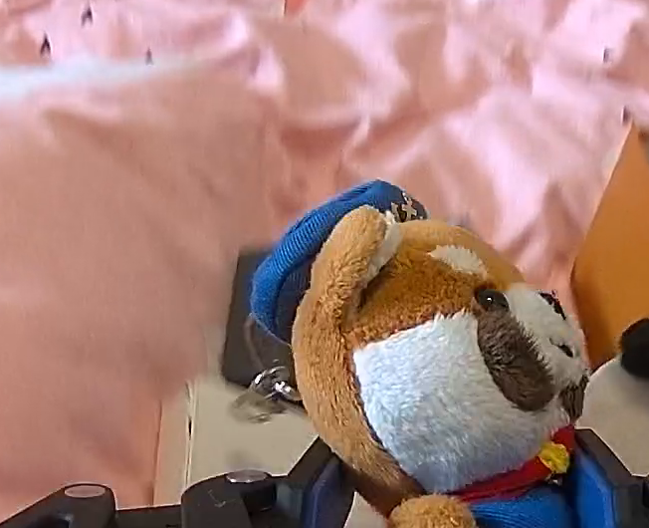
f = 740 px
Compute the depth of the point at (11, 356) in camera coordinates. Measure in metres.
Somewhere near 0.230 meters.
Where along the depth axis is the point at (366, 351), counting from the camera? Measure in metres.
Around 0.121 meters.
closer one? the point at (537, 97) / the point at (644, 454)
the point at (644, 454)
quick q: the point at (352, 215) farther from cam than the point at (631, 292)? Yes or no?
no
